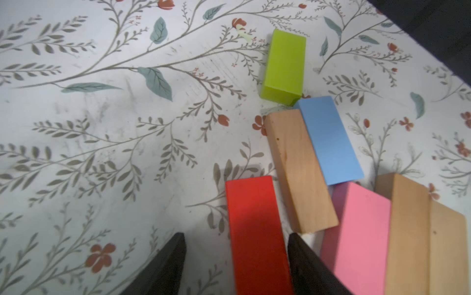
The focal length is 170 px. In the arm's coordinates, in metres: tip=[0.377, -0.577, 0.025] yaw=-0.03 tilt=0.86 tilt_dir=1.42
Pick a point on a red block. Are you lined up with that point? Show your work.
Red block: pixel (254, 217)
Where the gripper would land, going straight down: (235, 240)
Gap right in the picture: about 0.010 m
Gap up in the picture: about 0.011 m
Picture right, in the arm's axes = (cos(yaw), sin(yaw)) = (cos(-0.03), sin(-0.03)) = (1.000, -0.030)
Picture up, in the arm's axes = (-sin(yaw), cos(yaw)) = (0.030, 1.000)
Move = gap right * picture right + gap up * picture up = 0.010 * (1.000, -0.030) + 0.011 * (0.030, 1.000) = (0.010, 0.011) m
New position = tip + move = (0.377, -0.577) + (0.010, 0.011) = (0.387, -0.566) m
Length of the move = sqrt(0.010^2 + 0.011^2) = 0.015 m
Lined up (within 0.02 m)? 0.015 < 0.02, so yes
